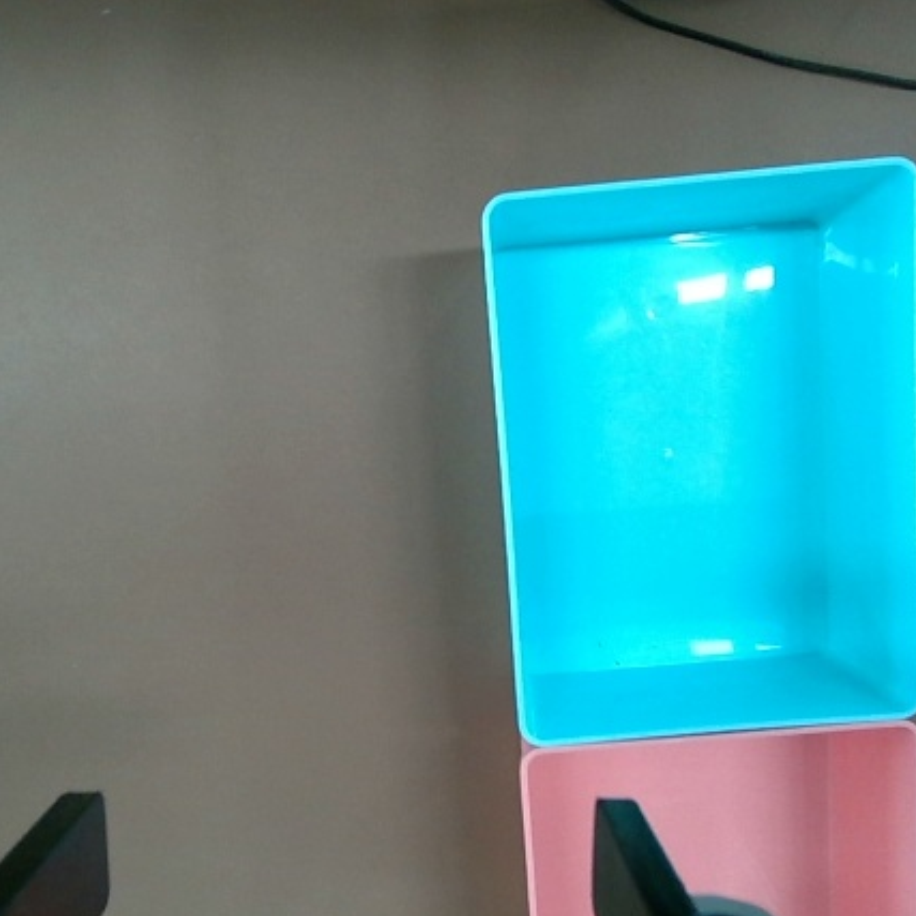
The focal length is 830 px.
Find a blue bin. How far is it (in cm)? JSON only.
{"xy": [711, 335], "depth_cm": 56.3}
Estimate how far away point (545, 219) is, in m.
0.495
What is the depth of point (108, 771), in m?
0.613
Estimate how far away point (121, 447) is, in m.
0.582
